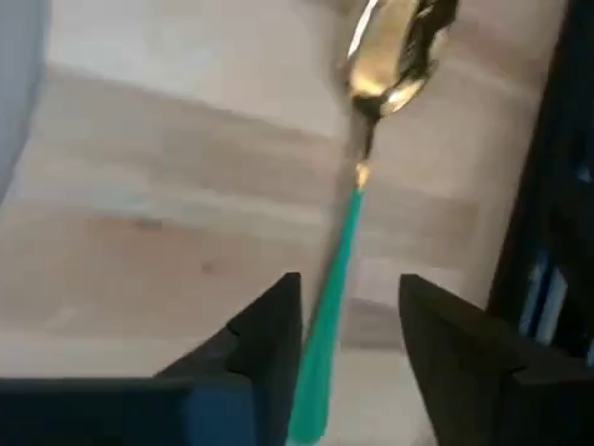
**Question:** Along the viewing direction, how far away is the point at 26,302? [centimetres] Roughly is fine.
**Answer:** roughly 14 centimetres

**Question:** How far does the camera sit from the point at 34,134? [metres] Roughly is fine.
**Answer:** roughly 0.13 metres

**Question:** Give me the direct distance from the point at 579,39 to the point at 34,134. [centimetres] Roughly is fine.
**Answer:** roughly 23 centimetres

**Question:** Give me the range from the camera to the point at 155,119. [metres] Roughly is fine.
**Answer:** roughly 0.14 metres

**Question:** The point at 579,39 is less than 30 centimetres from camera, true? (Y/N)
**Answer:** Y

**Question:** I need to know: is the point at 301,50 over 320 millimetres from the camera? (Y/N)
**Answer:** N

